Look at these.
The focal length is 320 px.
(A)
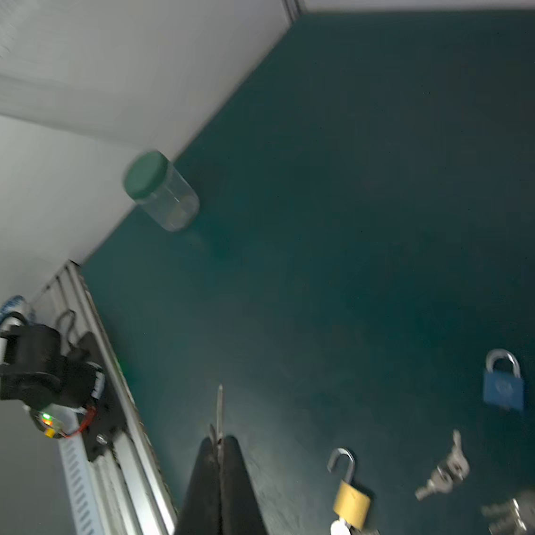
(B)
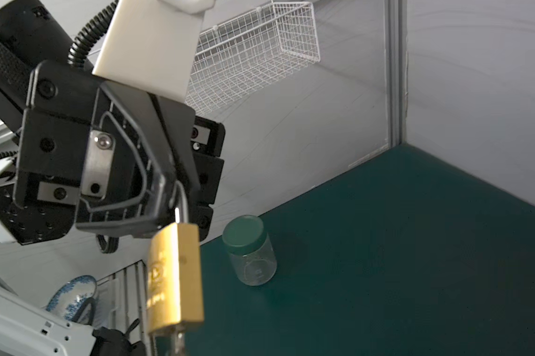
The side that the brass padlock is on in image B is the left.
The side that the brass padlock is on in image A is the right.
